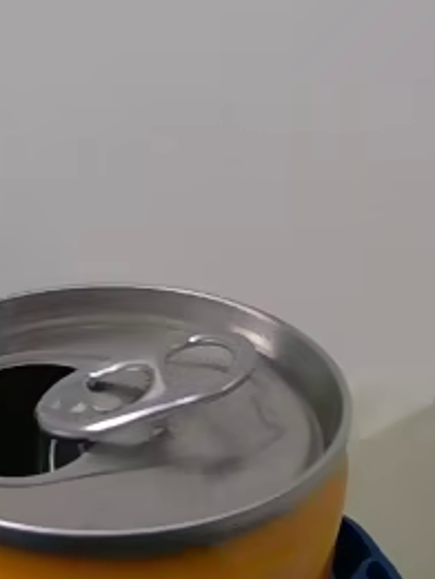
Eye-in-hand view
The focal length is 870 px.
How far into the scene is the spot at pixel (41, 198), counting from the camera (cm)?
Estimated at 39.0 cm.
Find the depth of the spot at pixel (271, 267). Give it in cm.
Looks like 38.7 cm.
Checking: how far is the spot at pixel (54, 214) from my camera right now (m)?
About 0.391 m from the camera.
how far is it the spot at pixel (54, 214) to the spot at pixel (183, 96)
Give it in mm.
79 mm or so.
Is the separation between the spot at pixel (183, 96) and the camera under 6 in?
No.
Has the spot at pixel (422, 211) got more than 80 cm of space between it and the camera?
No.
